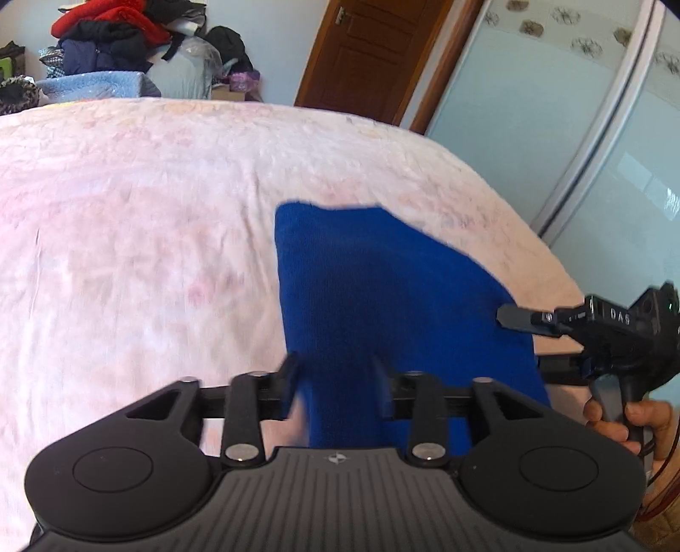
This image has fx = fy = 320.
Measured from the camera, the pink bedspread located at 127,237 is 23 cm away.
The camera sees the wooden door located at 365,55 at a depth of 192 cm.
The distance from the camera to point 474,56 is 100 cm.
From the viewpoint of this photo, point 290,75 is 194 cm away.
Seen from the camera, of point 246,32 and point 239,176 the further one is point 246,32.
